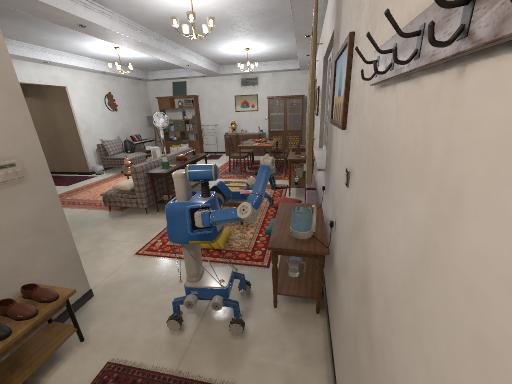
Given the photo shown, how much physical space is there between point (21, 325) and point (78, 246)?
1.91 meters

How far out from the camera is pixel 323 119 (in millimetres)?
3528

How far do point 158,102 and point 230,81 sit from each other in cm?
285.7

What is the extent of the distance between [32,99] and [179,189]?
765.1 centimetres

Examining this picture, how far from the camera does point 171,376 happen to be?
146.7 centimetres

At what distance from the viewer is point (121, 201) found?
383.1 cm

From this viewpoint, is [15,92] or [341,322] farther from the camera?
[15,92]

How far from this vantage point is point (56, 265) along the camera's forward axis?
182.7cm

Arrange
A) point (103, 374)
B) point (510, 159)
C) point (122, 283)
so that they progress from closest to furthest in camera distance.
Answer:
point (510, 159) → point (103, 374) → point (122, 283)

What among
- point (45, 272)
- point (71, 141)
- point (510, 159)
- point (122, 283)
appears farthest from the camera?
point (71, 141)

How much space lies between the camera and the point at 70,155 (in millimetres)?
6586

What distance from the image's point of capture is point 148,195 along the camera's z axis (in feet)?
12.47

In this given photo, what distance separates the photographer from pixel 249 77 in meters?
8.06

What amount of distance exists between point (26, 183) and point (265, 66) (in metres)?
7.33

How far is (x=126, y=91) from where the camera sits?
7.91 meters

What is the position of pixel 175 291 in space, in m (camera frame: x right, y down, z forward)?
(-0.763, 0.943, 2.174)

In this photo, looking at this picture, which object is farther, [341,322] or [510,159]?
[341,322]

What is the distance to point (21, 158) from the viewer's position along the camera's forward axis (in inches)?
62.14

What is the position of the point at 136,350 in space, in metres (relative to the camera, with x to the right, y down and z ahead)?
(-0.856, 1.135, 1.643)

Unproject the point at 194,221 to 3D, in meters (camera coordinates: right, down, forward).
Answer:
(-0.396, 0.190, 1.478)

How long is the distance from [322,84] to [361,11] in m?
2.54

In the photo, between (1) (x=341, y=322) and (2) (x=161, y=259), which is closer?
(1) (x=341, y=322)

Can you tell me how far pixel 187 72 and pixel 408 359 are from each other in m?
9.17
